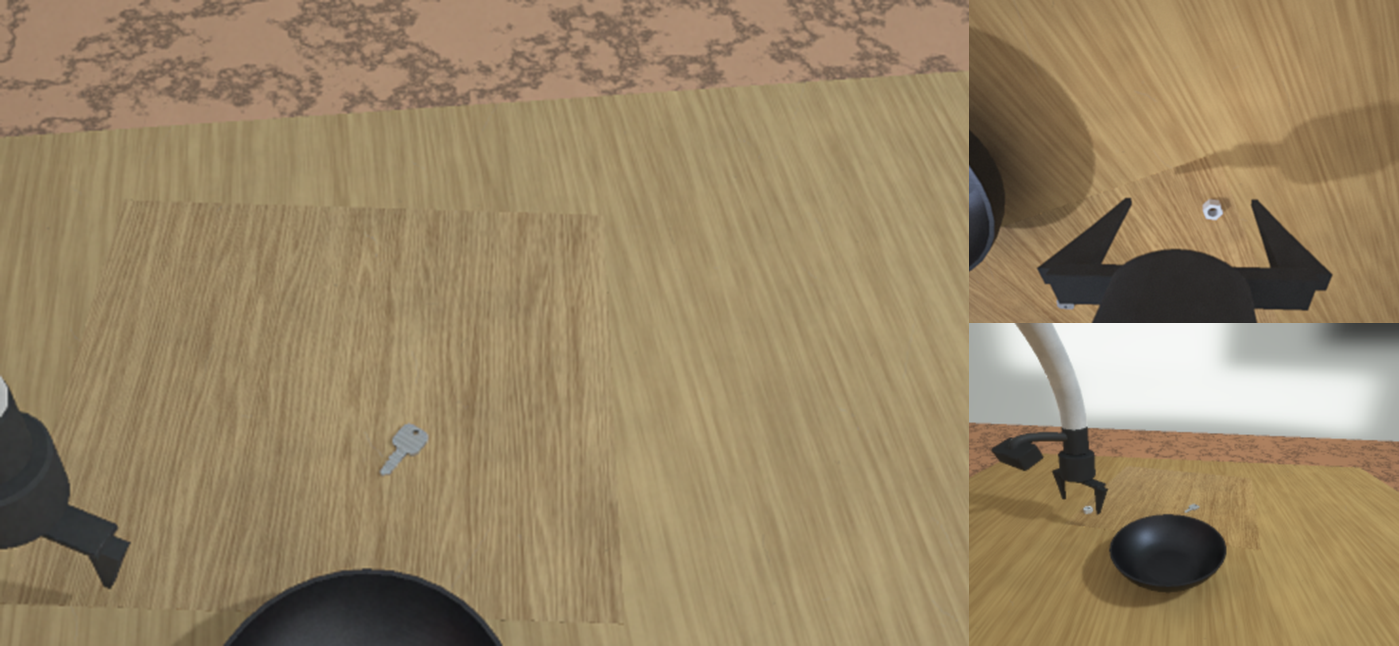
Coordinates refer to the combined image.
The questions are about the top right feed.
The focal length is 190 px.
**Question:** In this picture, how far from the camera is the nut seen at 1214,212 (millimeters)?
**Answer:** 179 millimeters.

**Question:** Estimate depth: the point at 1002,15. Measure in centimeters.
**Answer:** 12.5 centimeters.

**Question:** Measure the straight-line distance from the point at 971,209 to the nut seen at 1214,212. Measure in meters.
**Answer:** 0.218 meters.

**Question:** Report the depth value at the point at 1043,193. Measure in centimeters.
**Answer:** 18.5 centimeters.

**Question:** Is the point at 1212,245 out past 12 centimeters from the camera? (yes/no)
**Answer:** Yes.

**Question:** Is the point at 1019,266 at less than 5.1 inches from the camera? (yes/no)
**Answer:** No.

